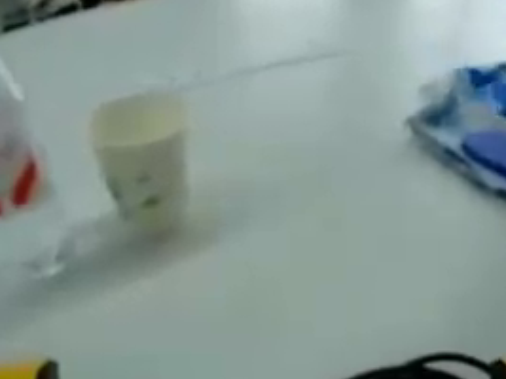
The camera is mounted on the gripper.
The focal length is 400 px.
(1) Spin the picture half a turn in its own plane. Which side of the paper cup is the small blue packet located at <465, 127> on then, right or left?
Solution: left
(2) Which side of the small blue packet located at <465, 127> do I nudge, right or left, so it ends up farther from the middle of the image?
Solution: left
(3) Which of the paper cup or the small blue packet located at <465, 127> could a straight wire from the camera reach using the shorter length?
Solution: the paper cup
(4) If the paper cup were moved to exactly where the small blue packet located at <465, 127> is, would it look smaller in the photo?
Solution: yes
